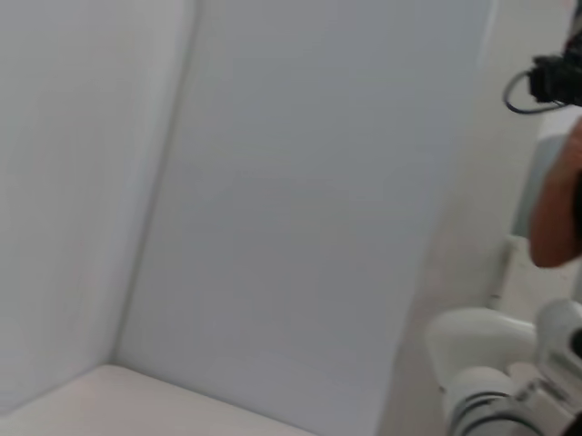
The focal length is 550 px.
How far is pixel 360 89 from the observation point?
0.698 m

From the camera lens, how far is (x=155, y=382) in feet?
2.542

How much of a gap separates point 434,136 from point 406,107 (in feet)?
0.162

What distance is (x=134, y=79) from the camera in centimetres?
64.3

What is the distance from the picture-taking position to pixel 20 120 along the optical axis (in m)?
0.488

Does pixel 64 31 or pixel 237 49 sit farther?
pixel 237 49

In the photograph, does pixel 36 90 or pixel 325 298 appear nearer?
pixel 36 90

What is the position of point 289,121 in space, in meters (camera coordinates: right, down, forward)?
(0.006, -0.129, 0.717)

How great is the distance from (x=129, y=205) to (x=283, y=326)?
25.6cm

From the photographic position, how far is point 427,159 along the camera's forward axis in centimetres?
68.9

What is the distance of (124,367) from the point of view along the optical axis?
78.9cm

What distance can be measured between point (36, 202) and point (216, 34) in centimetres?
32.8

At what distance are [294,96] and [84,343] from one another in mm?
418

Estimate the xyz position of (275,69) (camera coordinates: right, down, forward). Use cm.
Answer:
(-1.2, -19.5, 71.6)

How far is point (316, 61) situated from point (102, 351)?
48.4 centimetres

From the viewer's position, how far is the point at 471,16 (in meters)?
0.669

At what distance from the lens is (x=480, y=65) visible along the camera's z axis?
67.5cm

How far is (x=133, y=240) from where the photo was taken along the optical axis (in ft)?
2.462

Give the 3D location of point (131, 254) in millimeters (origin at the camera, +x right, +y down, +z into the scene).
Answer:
(-210, 47, 759)

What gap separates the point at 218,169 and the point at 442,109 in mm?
295

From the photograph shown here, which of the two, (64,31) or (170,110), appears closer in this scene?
(64,31)
